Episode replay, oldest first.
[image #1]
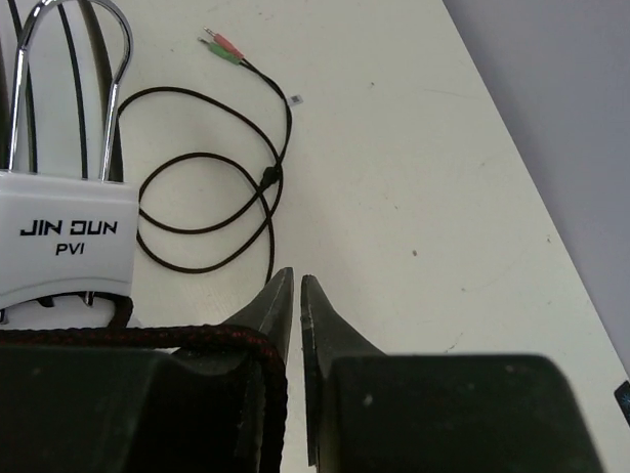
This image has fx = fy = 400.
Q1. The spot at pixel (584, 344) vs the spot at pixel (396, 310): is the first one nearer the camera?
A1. No

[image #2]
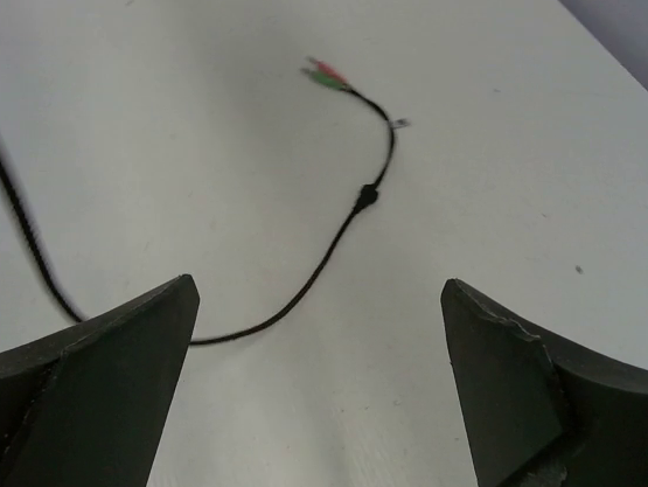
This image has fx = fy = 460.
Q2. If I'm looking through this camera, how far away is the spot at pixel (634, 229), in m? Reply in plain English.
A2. The depth at the spot at pixel (634, 229) is 0.406 metres.

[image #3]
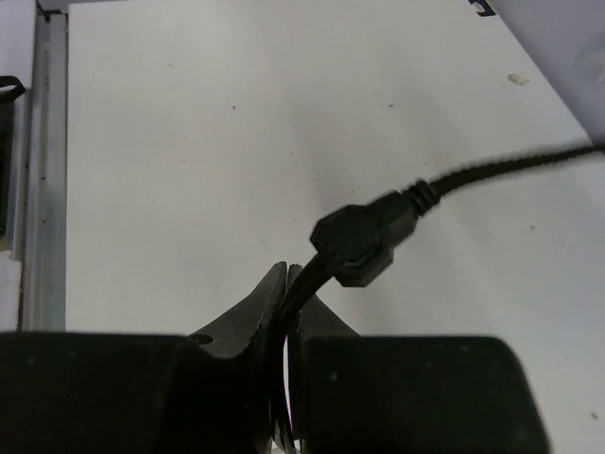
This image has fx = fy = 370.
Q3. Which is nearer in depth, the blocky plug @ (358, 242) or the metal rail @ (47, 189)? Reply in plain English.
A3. Weighing the blocky plug @ (358, 242) against the metal rail @ (47, 189) for camera distance, the nearer is the blocky plug.

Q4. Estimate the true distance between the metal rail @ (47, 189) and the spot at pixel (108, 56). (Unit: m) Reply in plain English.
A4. The 3D distance between the metal rail @ (47, 189) and the spot at pixel (108, 56) comes to 0.221 metres.

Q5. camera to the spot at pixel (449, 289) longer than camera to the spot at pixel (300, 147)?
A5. No

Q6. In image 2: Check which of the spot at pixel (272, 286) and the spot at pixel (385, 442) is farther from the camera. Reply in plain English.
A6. Between the spot at pixel (272, 286) and the spot at pixel (385, 442), the greater distance from the camera belongs to the spot at pixel (272, 286).

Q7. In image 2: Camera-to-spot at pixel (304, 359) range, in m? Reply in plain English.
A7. The spot at pixel (304, 359) appears at a camera distance of 0.334 metres.

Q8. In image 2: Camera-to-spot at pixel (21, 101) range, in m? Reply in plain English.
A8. Looking through the camera, the spot at pixel (21, 101) is about 0.426 metres away.

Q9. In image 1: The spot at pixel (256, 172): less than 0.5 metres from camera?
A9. Yes

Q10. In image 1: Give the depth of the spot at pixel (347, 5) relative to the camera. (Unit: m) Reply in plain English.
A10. Measured from the camera, the spot at pixel (347, 5) is 0.494 metres away.

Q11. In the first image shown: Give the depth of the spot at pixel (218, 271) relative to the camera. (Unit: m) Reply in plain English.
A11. The spot at pixel (218, 271) appears at a camera distance of 0.379 metres.

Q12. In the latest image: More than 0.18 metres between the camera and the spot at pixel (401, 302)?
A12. Yes

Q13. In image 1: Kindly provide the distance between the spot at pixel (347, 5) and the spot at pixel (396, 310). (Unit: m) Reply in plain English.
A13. distance from the spot at pixel (347, 5) to the spot at pixel (396, 310) is roughly 0.374 metres

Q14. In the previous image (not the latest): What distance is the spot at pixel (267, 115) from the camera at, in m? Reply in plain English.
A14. From where the picture was taken, the spot at pixel (267, 115) is about 0.439 metres away.

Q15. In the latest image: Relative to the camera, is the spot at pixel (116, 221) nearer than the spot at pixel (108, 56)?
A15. Yes

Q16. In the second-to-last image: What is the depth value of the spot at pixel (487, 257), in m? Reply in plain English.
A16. In camera coordinates, the spot at pixel (487, 257) has a depth of 0.382 metres.

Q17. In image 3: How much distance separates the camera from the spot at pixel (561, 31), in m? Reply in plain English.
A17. The distance from the camera to the spot at pixel (561, 31) is 0.555 metres.

